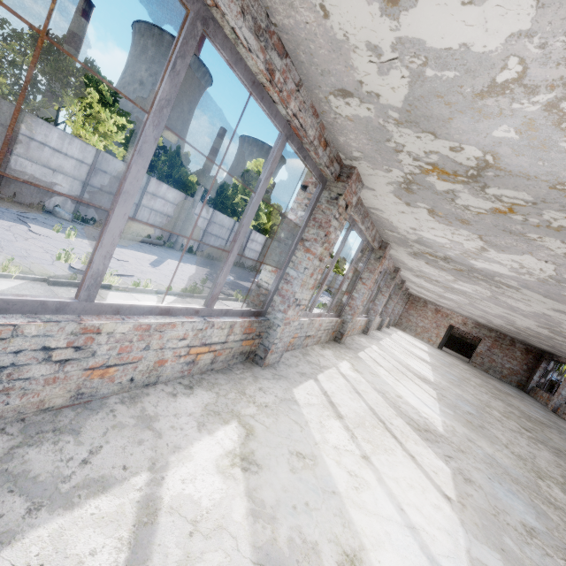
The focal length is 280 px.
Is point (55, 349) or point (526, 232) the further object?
point (526, 232)

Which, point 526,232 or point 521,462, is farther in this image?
point 521,462

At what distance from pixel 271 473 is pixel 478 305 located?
1318cm

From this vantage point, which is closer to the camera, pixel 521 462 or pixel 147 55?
pixel 521 462

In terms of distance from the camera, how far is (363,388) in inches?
212

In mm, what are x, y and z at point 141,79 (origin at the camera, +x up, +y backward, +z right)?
(56770, -78812, -39283)

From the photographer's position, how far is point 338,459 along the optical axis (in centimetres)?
293

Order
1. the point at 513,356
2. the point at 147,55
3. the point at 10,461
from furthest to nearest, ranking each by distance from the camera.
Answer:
the point at 147,55, the point at 513,356, the point at 10,461

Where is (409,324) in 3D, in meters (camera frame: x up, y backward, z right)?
(-3.54, -24.36, 10.85)

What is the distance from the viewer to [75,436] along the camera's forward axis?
6.20 ft

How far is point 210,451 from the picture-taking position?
2277 millimetres

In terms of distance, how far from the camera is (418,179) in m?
3.46

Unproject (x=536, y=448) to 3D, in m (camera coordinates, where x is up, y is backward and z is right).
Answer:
(-3.99, -6.82, 6.10)

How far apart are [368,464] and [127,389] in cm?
259

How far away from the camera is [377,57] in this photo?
198cm

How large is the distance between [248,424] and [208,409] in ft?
1.40

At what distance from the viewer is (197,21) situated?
179 centimetres

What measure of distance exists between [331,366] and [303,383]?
5.22 ft

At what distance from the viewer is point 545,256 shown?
13.2ft

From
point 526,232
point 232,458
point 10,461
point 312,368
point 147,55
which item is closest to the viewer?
point 10,461

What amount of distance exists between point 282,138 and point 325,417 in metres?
3.36

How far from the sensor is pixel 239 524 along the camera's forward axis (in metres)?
1.81

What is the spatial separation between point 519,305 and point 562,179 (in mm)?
7591
